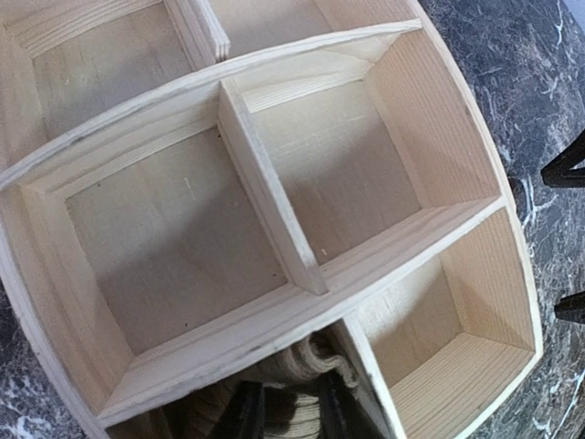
Input: pointing line of jaws within 2.7 centimeters of the wooden tray located at 307,185
Output: no
Input: Tell me how much farther the gripper must advance to line up with the wooden tray located at 307,185. Answer in cm.
Output: 6.3 centimeters
